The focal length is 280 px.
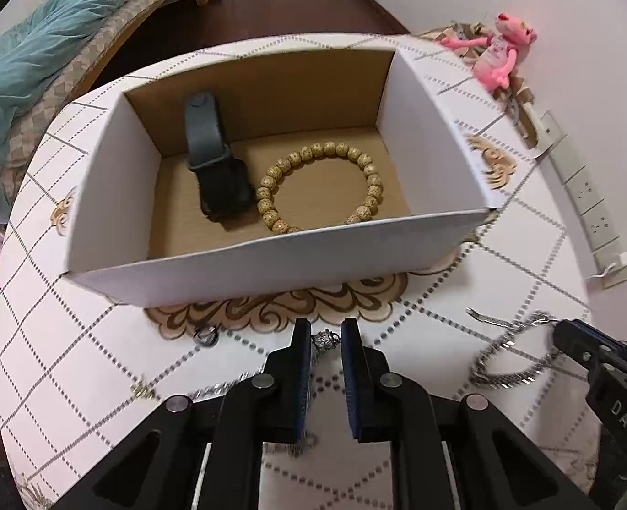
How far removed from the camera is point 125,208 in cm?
13.5

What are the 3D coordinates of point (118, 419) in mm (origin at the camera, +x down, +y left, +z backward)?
(103, 124, -122)

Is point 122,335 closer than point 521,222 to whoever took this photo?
Yes

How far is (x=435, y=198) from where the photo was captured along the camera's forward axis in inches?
5.30

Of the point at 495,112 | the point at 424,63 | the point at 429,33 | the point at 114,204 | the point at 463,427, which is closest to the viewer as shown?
the point at 463,427

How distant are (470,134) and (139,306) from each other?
28.1 cm

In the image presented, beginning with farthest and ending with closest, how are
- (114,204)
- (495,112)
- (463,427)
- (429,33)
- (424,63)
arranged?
(429,33) → (424,63) → (495,112) → (114,204) → (463,427)

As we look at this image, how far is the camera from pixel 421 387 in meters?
0.07

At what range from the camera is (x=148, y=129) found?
157 mm

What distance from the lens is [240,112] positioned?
16.5 centimetres

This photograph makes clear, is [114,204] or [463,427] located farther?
[114,204]

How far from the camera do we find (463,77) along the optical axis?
23.7cm

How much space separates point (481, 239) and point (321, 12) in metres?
1.73

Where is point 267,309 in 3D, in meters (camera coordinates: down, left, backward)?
(0.030, 0.025, -0.150)

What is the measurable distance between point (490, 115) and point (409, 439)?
28.7cm

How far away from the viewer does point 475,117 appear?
0.692 feet

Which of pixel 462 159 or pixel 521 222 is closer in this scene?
pixel 462 159

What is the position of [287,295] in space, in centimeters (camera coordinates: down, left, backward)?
(2.2, 1.4, -15.3)

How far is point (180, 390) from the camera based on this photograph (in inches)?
5.22

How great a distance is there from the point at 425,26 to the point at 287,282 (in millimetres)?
1289

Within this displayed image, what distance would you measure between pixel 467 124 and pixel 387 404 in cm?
24.0

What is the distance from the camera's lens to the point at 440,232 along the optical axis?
10.4 cm

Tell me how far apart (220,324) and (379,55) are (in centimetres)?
18.5
